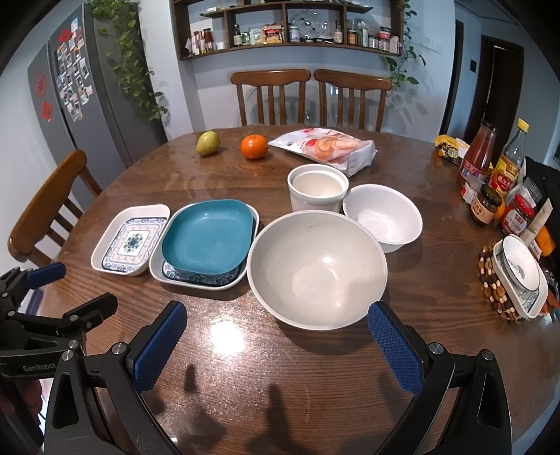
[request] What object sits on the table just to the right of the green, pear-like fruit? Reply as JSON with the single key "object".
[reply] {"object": "orange"}
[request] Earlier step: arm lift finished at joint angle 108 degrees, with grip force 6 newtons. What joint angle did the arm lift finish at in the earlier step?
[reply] The arm lift finished at a joint angle of 108 degrees.
[request] From the camera's viewpoint, is the spot at (x=352, y=259) closer in than the spot at (x=317, y=139)?
[reply] Yes.
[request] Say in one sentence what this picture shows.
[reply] Robot grippers are positioned over a wooden dining table set with dishes, fruit and condiments in a home.
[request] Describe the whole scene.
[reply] A dark wooden table holds a group of dishes, some fruit, a plastic package, and bottles and jars along its right side. Black robot arms with blue gripper pads reach in from the bottom and left edges. Wooden chairs stand around the table, with a shelf of jars on the wall and a grey fridge behind.
